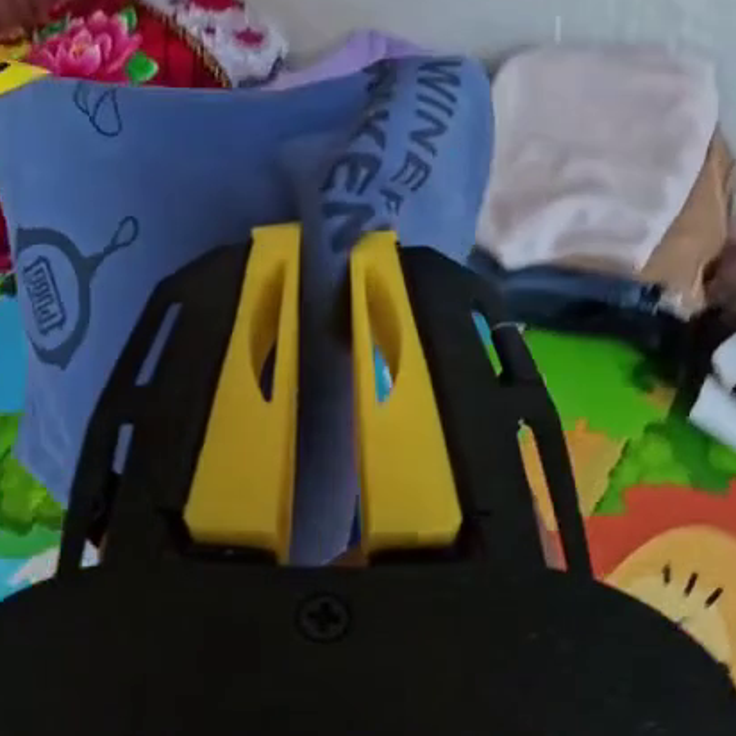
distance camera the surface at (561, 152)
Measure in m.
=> 0.44 metres
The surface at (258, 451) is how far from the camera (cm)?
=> 7 centimetres
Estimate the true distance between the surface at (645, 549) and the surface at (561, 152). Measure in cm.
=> 36 centimetres
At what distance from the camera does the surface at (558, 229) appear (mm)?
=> 400 millimetres
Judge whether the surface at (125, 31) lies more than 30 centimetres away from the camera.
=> Yes
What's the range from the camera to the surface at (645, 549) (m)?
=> 0.34 metres
